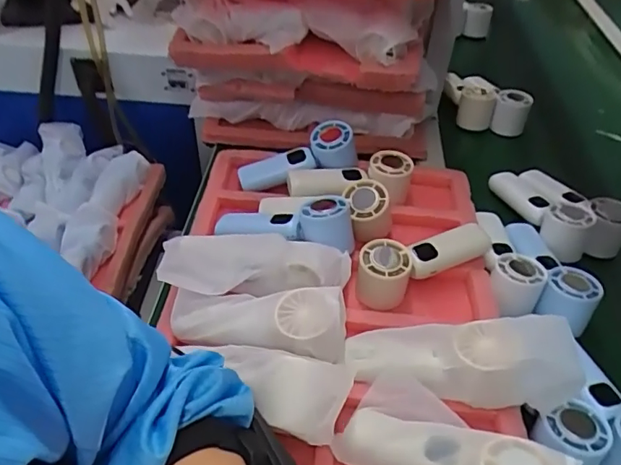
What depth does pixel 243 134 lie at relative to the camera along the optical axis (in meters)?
0.72

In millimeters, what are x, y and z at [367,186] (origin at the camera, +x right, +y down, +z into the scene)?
(65, -52, 570)

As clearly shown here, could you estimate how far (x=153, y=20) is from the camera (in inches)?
36.38

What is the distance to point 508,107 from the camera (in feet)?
2.71

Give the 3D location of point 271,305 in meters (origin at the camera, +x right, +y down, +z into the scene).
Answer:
(-0.035, 0.066, 0.454)

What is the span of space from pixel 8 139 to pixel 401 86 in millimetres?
747

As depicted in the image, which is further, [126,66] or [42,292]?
[126,66]

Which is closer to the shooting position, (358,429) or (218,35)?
(358,429)

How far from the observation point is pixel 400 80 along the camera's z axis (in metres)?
0.65

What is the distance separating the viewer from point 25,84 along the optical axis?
0.89 metres

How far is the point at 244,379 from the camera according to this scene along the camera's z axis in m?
0.40

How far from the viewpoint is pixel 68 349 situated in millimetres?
257

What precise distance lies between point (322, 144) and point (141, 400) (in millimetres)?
393

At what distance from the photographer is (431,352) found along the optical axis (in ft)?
1.45

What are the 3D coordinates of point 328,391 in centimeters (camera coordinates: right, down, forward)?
(1.4, 12.2, 38.3)

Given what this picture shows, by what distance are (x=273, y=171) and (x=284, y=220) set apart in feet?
0.34

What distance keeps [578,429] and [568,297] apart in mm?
150

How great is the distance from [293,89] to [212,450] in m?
0.50

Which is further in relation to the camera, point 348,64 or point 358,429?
point 348,64

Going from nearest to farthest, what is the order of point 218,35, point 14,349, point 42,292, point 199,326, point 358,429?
point 14,349 < point 42,292 < point 358,429 < point 199,326 < point 218,35

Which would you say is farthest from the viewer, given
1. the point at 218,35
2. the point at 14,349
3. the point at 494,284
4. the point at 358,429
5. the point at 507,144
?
the point at 507,144

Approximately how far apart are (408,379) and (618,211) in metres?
0.38

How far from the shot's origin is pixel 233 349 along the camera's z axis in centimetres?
41.8
